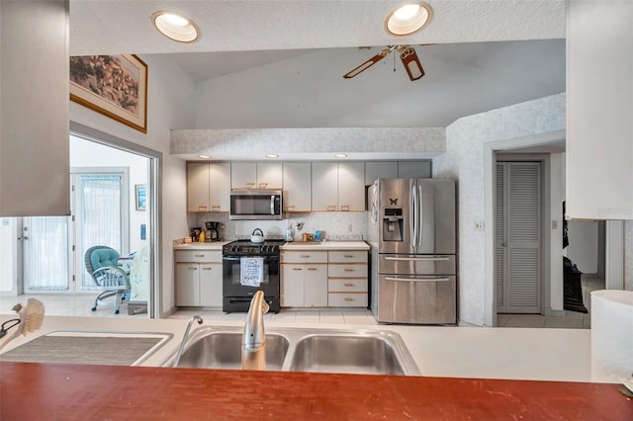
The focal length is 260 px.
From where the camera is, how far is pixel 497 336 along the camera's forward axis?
1.18 m

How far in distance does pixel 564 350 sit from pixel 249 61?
4.38 metres

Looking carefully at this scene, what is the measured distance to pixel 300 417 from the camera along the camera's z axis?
1.25ft

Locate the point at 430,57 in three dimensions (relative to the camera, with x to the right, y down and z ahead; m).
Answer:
(1.69, -2.26, 3.93)

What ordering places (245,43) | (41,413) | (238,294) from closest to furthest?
(41,413) < (245,43) < (238,294)

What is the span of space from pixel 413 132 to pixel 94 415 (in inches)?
146

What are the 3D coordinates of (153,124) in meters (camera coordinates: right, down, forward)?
(-1.94, -1.03, 3.15)

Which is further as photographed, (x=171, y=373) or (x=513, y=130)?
(x=513, y=130)

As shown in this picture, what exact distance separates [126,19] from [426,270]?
129 inches

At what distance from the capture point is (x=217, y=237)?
4.11m

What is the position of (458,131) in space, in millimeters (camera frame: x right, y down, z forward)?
(1715, -950, 3201)

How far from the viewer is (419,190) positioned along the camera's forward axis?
3.12 metres

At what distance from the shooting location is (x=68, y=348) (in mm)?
1086

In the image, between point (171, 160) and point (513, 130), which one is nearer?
point (513, 130)

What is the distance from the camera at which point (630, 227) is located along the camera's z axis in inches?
52.6

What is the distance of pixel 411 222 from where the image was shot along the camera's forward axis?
313 cm

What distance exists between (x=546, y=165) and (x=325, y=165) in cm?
276

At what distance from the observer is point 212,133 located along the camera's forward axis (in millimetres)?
3510

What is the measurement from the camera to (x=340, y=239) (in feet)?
13.6

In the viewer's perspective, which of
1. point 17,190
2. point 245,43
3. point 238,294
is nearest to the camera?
point 17,190

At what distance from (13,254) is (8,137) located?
555cm

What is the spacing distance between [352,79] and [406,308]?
3317mm

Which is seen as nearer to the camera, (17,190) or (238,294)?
(17,190)
